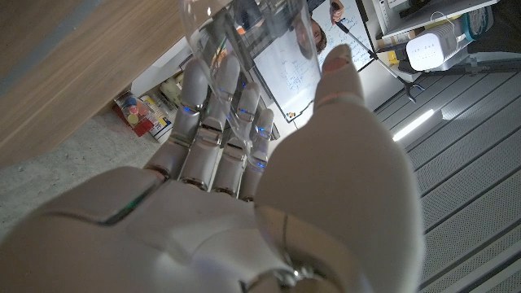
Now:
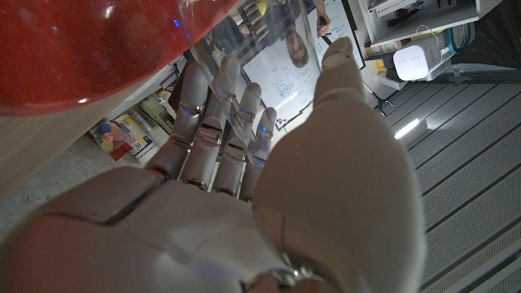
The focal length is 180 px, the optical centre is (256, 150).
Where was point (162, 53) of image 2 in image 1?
out of view
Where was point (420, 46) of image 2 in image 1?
[435, 34]
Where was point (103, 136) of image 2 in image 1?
[130, 108]
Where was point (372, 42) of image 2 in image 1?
[384, 34]
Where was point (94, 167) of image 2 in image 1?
[120, 140]
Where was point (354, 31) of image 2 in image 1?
[365, 22]
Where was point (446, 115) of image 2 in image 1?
[462, 105]
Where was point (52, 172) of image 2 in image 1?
[86, 137]
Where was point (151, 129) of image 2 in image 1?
[169, 112]
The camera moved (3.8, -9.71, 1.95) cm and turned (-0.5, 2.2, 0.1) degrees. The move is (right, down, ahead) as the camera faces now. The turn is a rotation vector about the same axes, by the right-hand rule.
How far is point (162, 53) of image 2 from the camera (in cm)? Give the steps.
Same point in image 1: out of view, so can't triangulate
Depth ≈ 15.7 cm
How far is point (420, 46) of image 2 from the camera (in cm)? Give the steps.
Same point in image 1: (435, 34)
Lens distortion: small, but non-square pixels can throw off triangulation
Depth ≈ 150.2 cm
